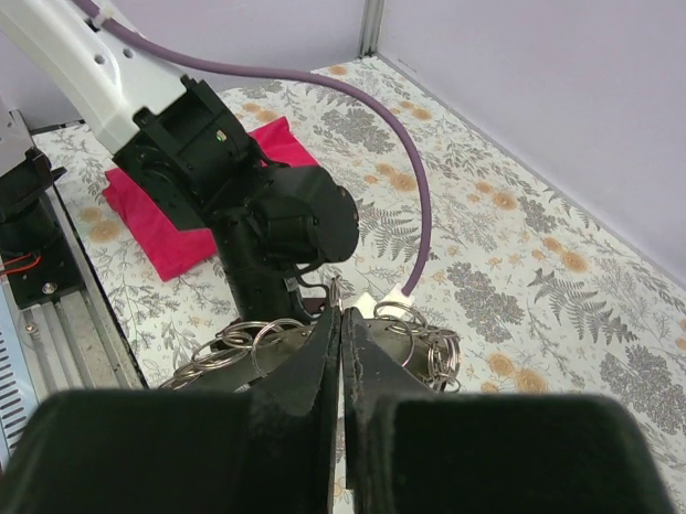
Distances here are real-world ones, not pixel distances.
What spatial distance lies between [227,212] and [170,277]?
28.0 centimetres

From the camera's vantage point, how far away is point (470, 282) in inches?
23.49

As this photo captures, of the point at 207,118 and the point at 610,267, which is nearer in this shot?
the point at 207,118

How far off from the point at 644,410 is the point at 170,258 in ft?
1.989

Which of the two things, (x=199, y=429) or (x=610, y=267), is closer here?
(x=199, y=429)

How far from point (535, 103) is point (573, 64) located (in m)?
0.089

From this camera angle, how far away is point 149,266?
548 millimetres

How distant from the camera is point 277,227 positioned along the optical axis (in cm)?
29.7

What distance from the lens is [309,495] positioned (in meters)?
0.058

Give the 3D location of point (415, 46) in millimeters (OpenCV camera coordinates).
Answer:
(156, -450, 923)

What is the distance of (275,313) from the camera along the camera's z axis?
34.6cm

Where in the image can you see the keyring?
[236, 342]

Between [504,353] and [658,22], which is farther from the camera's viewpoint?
[658,22]

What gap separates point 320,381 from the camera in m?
0.084

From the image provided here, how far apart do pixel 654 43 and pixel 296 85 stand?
591mm

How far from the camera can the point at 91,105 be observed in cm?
26.6

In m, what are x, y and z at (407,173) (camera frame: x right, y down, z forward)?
(0.108, -0.141, 0.731)

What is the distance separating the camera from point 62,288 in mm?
502
